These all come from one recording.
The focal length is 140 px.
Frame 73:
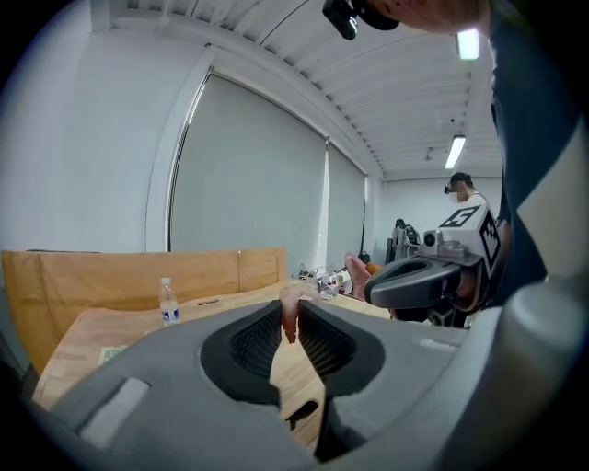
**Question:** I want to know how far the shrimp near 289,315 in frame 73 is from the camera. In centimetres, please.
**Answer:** 10 centimeters

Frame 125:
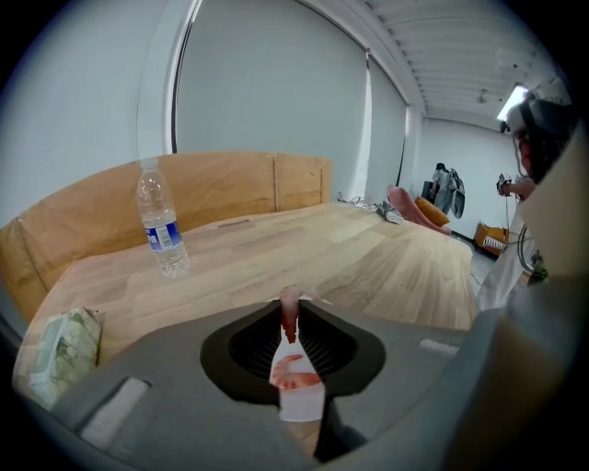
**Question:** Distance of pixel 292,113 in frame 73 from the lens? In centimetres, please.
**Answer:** 146 centimeters

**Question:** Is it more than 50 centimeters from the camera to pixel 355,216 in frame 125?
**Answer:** yes

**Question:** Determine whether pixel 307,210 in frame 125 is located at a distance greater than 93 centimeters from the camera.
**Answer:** no

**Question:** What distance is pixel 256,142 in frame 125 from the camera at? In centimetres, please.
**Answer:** 74 centimeters

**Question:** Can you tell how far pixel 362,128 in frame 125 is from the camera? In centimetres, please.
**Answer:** 129 centimeters

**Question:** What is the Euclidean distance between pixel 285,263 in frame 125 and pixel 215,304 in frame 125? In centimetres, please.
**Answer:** 16 centimeters

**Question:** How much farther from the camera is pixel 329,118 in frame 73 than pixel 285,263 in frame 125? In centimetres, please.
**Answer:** 143 centimeters

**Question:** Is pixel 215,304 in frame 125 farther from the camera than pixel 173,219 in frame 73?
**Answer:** no

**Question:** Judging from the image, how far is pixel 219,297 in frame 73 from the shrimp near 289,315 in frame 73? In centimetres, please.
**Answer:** 84 centimeters

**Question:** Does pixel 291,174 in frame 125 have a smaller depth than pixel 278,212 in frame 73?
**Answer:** yes

